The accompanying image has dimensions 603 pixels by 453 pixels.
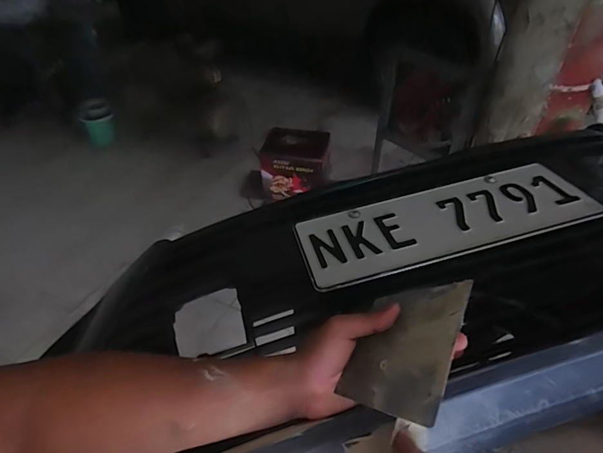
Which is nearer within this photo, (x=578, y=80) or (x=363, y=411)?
(x=363, y=411)

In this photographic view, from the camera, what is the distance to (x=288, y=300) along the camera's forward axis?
19.83 inches

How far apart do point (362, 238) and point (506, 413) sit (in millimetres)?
245

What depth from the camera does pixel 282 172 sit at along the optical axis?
84.95 inches

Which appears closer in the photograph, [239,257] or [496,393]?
[496,393]

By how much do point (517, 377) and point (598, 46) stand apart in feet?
4.655

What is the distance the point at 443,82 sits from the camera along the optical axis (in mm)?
1841

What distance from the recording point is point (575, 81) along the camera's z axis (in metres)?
1.413

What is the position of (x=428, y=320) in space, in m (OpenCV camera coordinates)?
(0.113, 0.083, 0.361)

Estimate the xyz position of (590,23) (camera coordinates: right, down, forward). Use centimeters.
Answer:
(91.3, -64.0, 128.5)

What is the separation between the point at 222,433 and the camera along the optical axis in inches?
14.09

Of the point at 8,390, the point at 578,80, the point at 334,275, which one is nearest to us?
the point at 8,390

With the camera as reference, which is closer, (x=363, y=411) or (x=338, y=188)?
(x=363, y=411)

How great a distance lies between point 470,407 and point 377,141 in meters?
1.913

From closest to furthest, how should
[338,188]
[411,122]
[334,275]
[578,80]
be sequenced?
[334,275]
[338,188]
[578,80]
[411,122]

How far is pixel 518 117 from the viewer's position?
1559mm

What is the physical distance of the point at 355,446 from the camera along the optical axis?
362 mm

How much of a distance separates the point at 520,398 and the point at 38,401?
0.410 m

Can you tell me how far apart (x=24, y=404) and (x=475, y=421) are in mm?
380

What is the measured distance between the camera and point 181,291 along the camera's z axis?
54.7 cm

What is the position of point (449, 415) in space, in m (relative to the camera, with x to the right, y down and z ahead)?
(0.135, 0.172, 0.370)

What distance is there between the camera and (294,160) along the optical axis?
2.142m

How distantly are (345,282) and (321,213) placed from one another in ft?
0.448
